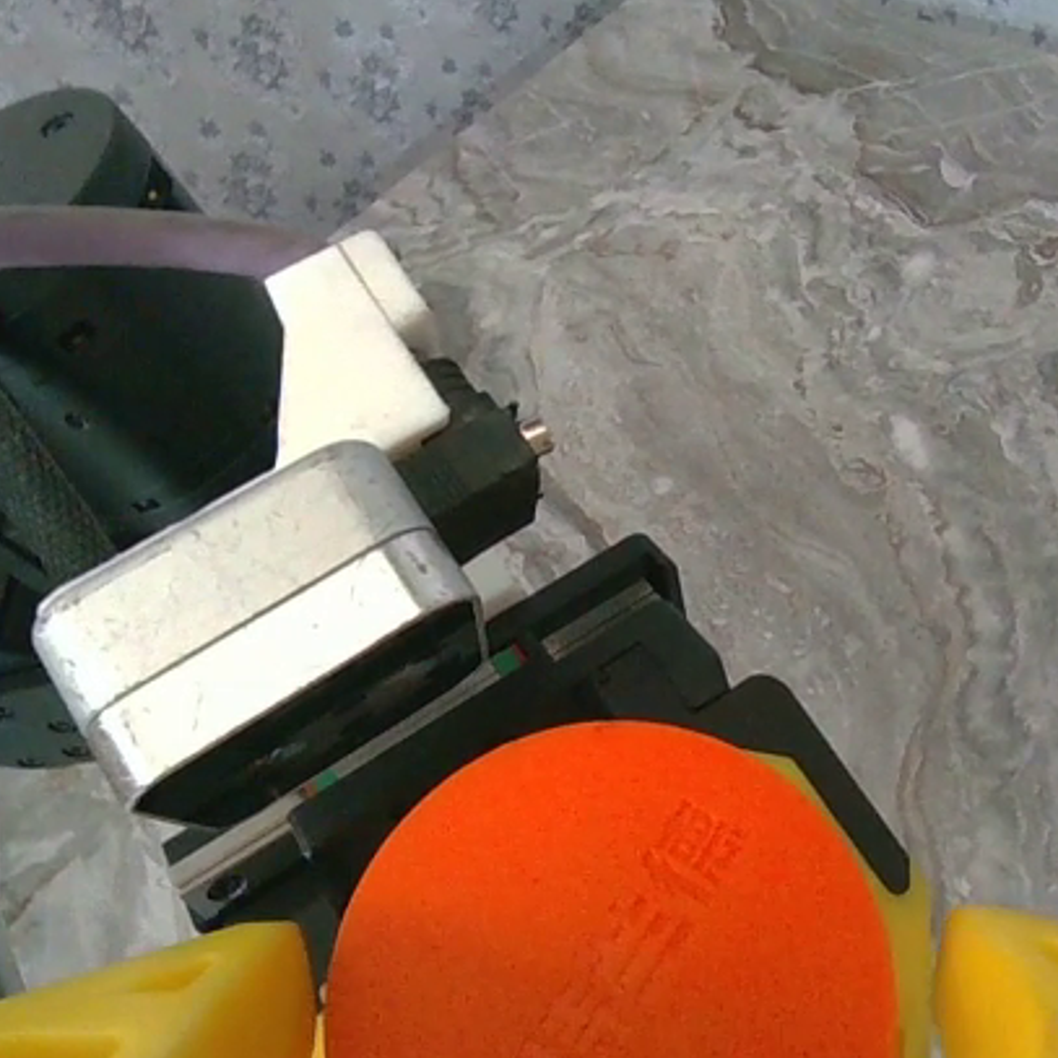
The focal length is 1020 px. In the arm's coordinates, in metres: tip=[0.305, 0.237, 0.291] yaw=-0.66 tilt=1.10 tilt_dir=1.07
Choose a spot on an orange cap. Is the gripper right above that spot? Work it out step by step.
Orange cap: pixel (612, 986)
Going straight down, the gripper lands at: (623, 962)
Gap right in the image ≈ 0.002 m
Gap up in the image ≈ -0.005 m
Image right, in the arm's axes = (cos(yaw), sin(yaw)) = (cos(-0.66), sin(-0.66)) = (0.790, -0.613)
Image up, in the arm's axes = (-sin(yaw), cos(yaw)) = (0.613, 0.790)
Move = gap right · image right + gap up · image up = 0.002 · (0.790, -0.613) + (-0.005) · (0.613, 0.790) = (-0.001, -0.005) m
New position = tip + move = (0.305, 0.237) + (-0.001, -0.005) = (0.304, 0.232) m
Distance to move = √((-0.001)² + (-0.005)²) = 0.005 m
Lined up (within 0.02 m)? 0.005 < 0.02, so yes
